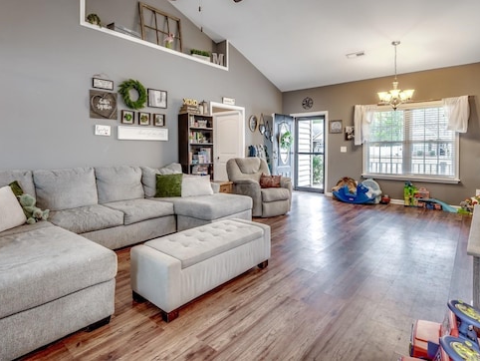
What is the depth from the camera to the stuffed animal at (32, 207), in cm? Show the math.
Opposite edges: (24, 193), (35, 222)
Real size across the view ~ 30.7 cm
Size in pixels = sqrt((35 - 24)**2 + (222 - 193)**2) = 31 px
Focal length ~ 280 px
Depth = focal length * real size / size in pixels = 280 * 30.7 / 31 = 277.3 cm
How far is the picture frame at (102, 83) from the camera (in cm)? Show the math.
Opposite edges: (91, 81), (113, 84)
Real size across the view ~ 32.2 cm
Size in pixels = sqrt((113 - 91)**2 + (84 - 81)**2) = 22 px
Depth = focal length * real size / size in pixels = 280 * 32.2 / 22 = 409.8 cm
